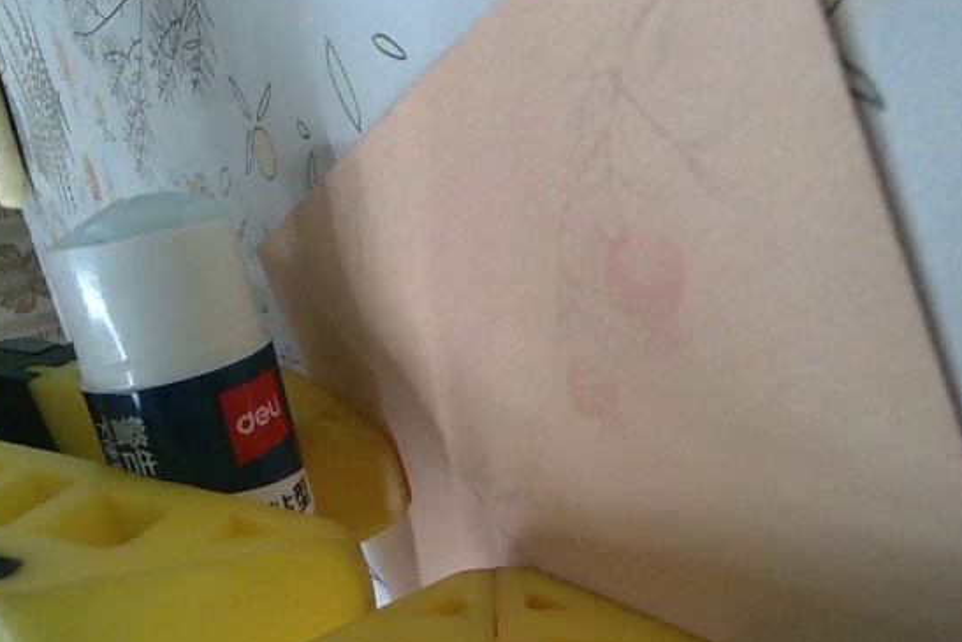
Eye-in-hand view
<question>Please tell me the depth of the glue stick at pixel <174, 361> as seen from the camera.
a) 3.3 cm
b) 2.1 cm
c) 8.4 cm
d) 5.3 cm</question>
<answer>c</answer>
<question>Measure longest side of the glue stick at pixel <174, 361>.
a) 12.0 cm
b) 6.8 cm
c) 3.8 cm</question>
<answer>c</answer>
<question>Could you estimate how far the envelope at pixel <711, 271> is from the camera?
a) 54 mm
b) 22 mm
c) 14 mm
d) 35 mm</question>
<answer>a</answer>
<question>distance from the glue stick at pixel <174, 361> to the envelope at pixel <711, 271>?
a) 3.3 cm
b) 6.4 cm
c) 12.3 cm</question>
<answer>b</answer>
